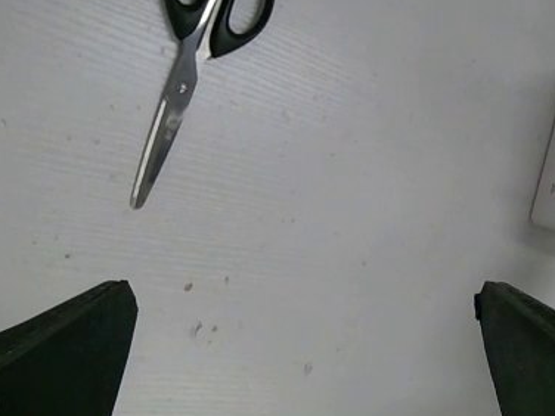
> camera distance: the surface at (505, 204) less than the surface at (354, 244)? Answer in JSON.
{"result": false}
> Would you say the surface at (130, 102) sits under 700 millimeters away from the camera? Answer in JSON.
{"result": true}
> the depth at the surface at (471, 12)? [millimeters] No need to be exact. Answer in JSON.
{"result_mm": 427}
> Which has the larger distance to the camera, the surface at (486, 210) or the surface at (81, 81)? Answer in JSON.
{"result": "surface at (486, 210)"}
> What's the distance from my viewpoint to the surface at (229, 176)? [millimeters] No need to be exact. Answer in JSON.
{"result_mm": 353}
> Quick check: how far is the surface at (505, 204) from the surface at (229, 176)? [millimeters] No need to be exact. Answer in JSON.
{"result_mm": 249}
